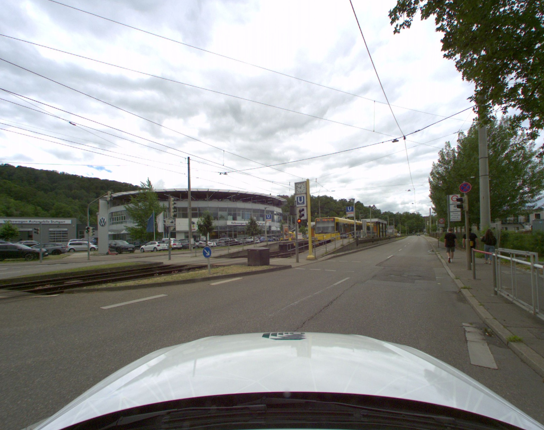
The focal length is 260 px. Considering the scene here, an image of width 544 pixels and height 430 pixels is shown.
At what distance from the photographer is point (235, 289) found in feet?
22.6

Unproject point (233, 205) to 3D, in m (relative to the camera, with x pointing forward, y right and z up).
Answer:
(65.18, -9.56, 2.11)

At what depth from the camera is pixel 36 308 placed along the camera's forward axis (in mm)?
5426

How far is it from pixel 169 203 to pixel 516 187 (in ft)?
196

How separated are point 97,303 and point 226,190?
192 feet

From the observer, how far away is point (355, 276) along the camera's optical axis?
9.11 m

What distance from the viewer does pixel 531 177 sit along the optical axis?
69.4 ft

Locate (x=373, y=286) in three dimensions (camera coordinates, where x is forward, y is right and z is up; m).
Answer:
(7.27, 2.91, -2.03)

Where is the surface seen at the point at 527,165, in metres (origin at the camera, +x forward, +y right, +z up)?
(22.67, 22.51, 4.27)

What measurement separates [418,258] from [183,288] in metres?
14.9

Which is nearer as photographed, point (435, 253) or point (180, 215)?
point (435, 253)

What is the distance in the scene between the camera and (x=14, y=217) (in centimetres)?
6209

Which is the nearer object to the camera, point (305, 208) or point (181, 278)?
point (181, 278)

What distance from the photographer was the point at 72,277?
11.7m

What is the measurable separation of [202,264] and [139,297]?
791 cm

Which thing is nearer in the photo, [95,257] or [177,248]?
[95,257]

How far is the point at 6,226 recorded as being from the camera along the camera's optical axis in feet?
176

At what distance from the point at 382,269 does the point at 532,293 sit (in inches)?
292

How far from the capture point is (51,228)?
2577 inches

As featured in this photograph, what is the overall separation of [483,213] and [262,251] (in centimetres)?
1807

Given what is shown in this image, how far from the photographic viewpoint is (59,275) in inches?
472

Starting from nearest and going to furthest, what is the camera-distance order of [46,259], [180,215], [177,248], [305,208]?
[305,208]
[46,259]
[177,248]
[180,215]

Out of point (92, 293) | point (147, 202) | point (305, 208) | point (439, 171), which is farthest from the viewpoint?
point (147, 202)
